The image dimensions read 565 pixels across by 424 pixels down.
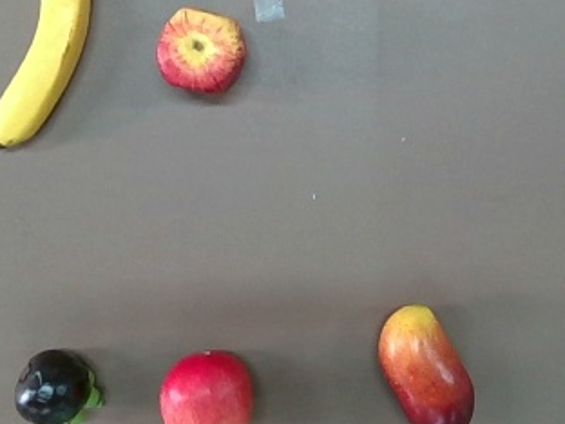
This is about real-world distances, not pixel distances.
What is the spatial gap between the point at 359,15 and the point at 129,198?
25.1 cm

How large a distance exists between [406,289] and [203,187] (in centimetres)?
19.7

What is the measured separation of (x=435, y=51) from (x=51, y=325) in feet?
1.35

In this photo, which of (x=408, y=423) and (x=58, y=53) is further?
(x=408, y=423)

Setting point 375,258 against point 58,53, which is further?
point 375,258

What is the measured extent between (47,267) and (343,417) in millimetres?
293

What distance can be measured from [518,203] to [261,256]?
0.23 metres

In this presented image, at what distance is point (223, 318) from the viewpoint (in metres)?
0.62

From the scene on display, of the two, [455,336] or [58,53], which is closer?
[58,53]

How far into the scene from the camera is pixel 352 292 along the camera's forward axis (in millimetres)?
615

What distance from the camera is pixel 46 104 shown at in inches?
23.02

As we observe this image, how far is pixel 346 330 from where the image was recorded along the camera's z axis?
0.62m

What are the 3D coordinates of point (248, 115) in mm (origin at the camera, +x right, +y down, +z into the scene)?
(-28, -83, 601)

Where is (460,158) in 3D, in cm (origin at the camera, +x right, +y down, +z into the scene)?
(15.3, -4.6, 59.7)

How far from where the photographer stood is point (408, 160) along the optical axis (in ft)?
1.97

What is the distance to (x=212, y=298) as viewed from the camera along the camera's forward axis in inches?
24.43

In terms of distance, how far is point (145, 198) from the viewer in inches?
24.12

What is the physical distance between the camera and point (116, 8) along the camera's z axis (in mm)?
595

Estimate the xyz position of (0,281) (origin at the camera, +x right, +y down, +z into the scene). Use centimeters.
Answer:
(-24.8, 6.1, 62.6)

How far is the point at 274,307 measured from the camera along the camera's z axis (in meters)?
0.62

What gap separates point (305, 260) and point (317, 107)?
132mm
